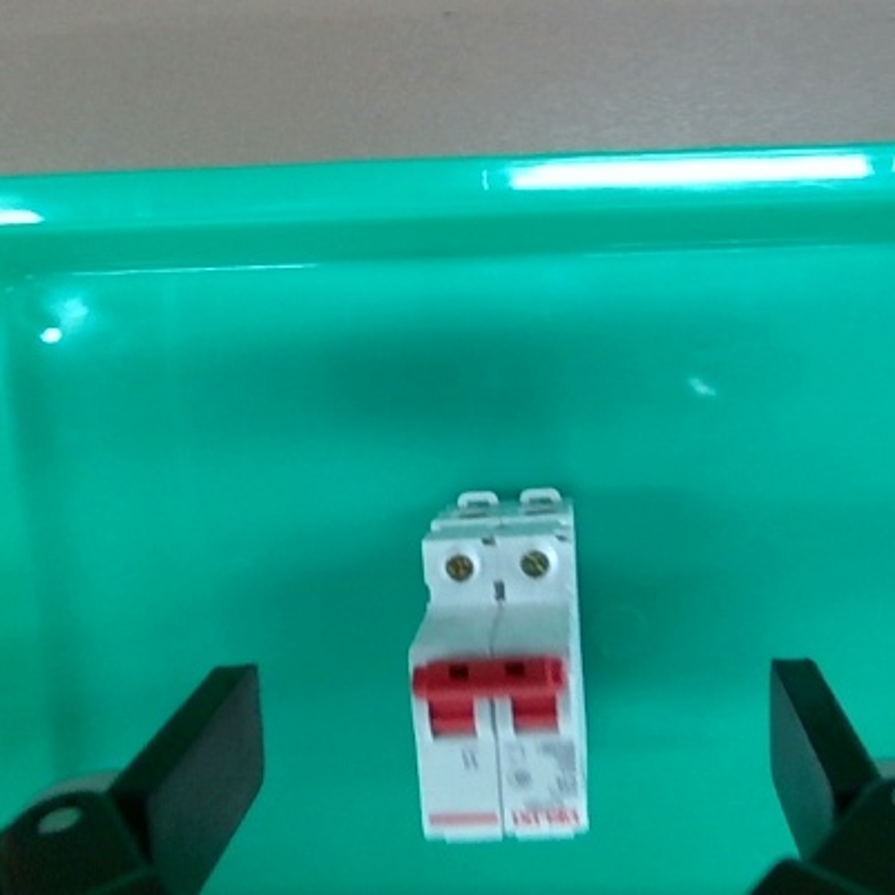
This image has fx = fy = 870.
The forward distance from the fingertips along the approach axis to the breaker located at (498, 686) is 1.9 centimetres.
